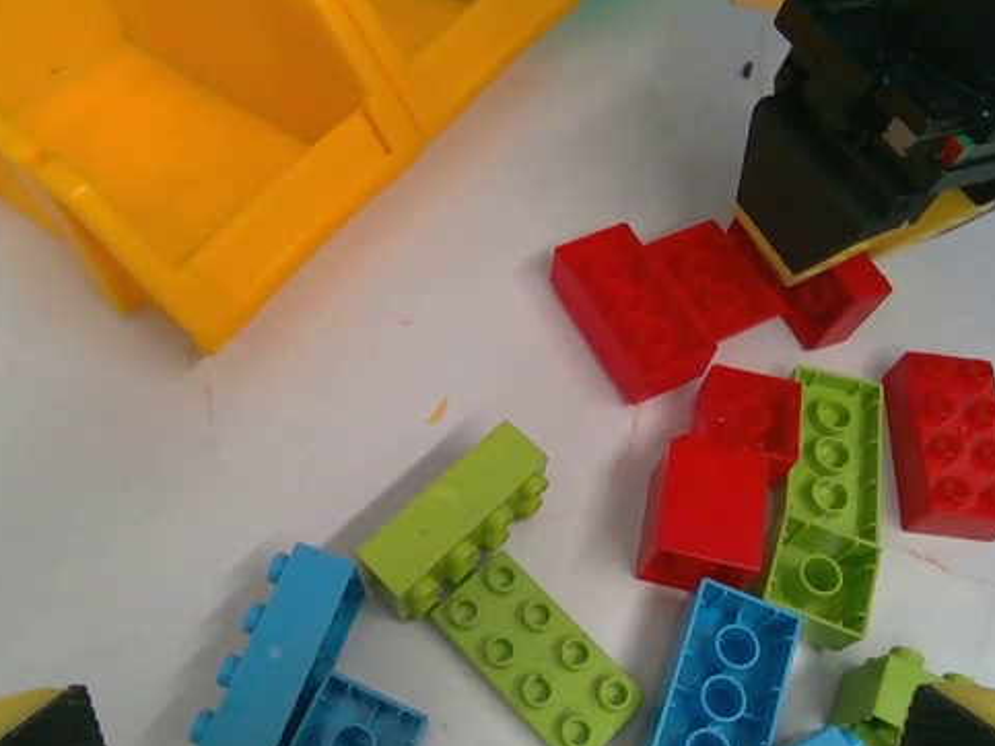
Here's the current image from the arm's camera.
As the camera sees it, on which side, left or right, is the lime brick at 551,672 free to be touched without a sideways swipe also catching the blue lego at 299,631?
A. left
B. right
B.
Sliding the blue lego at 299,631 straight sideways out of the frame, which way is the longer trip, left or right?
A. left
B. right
B.
